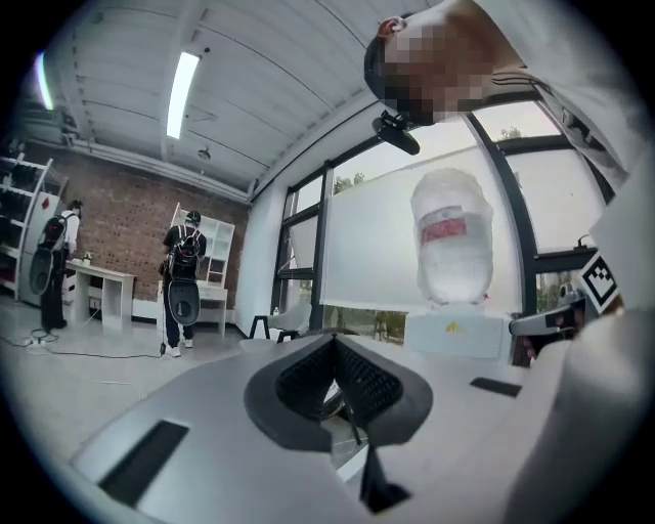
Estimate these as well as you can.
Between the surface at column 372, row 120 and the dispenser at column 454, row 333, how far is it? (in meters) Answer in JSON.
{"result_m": 1.88}

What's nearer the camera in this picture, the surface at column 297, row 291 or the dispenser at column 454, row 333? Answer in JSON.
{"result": "dispenser at column 454, row 333"}

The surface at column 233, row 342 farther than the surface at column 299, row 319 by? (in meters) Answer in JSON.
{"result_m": 0.65}

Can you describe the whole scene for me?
A fisheye view from a gripper shows a bright room with large windows, a white ceiling and a brick wall at the back. A person with a blurred face leans in from the upper right, near a big clear water jug wrapped in plastic. Two people wearing backpack-like gear stand by white desks and shelves on the left.

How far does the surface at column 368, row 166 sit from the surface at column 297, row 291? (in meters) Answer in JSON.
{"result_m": 1.81}

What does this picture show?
It shows a gripper's view of an indoor workspace where people wearing equipment stand among white furniture and a person leans in close by.

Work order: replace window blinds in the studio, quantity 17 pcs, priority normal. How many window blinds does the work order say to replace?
17 pcs

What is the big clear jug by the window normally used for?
Holding drinking water

